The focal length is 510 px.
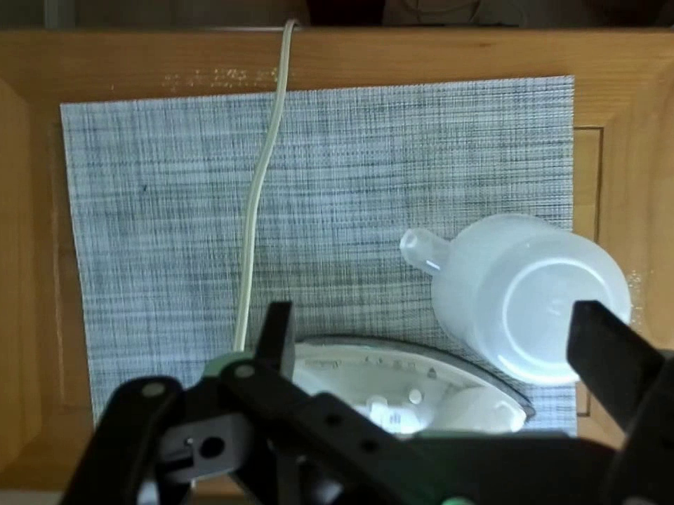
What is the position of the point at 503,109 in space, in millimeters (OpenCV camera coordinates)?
(143, -123, 443)

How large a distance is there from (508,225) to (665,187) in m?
0.159

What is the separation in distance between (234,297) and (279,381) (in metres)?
0.365

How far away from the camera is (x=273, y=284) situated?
0.466 metres

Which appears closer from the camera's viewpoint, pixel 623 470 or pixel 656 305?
pixel 623 470

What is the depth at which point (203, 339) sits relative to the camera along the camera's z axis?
471mm

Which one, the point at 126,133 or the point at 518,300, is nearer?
the point at 518,300

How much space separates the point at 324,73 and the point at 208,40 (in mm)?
105

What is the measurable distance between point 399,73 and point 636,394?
370 mm

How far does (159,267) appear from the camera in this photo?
1.534 ft

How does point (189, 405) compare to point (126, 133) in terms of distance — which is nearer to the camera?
point (189, 405)

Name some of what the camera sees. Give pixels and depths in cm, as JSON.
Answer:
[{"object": "jug", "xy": [503, 294], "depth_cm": 34.5}]

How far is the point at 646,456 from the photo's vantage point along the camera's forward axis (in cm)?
8.0

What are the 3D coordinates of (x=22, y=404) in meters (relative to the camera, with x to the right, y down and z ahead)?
(-0.296, 0.143, 0.482)

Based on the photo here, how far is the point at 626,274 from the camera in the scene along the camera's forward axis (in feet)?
1.496

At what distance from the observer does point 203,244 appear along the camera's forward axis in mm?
464

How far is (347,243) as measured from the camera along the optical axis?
1.510 ft

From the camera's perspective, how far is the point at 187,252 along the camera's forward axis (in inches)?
18.33
